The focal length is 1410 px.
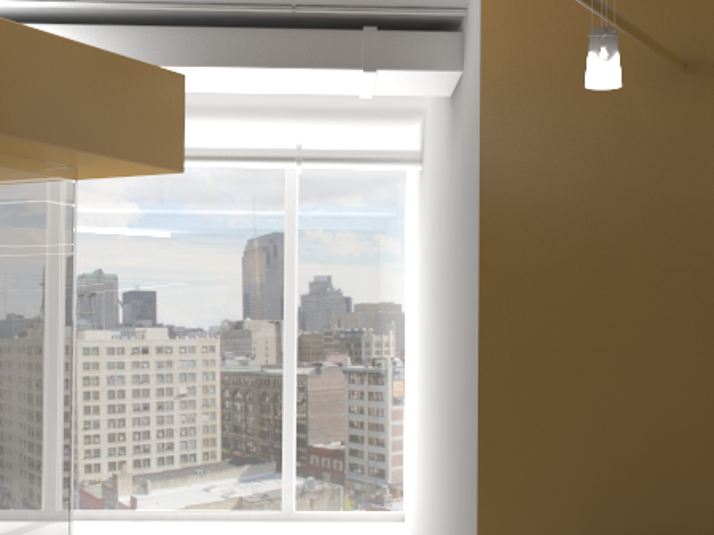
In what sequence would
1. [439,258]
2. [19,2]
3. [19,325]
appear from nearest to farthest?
[19,325] < [19,2] < [439,258]

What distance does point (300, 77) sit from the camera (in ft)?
35.4

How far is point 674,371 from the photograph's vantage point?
8.57 meters

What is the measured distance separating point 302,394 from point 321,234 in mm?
1961

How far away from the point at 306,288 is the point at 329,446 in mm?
1944

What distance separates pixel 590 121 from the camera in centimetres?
893

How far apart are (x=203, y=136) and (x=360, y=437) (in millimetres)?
4115

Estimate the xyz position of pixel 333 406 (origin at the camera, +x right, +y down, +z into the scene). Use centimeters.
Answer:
(-28, 170, 1719)

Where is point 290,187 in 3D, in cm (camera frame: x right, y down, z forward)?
(-80, -98, 1731)

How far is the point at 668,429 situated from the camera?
28.1ft

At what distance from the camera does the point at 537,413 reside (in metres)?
8.98

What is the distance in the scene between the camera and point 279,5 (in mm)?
10191

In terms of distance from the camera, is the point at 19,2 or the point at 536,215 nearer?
the point at 536,215

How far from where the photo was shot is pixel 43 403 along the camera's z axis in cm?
946

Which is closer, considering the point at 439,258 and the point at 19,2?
the point at 19,2

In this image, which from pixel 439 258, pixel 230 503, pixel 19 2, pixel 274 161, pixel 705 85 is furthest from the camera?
pixel 230 503

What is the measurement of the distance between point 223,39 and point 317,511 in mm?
8110

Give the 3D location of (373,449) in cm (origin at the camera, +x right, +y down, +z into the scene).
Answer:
(21, 223, 1718)

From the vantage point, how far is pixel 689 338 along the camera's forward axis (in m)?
8.54

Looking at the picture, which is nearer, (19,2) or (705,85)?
(705,85)

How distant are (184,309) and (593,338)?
914 centimetres

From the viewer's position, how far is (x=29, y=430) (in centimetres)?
933

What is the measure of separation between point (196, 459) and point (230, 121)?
172 inches
